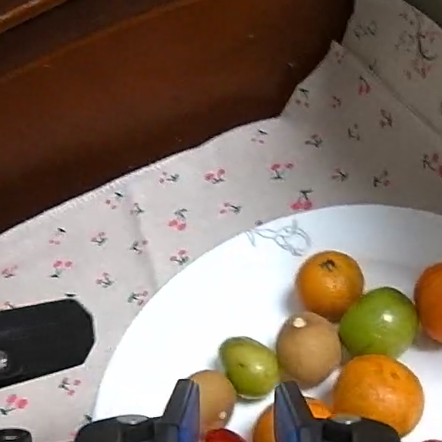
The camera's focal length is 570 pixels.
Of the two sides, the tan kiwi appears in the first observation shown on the right.
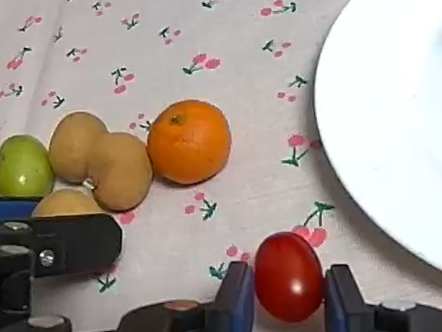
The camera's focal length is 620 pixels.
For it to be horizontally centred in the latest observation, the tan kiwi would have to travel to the right.
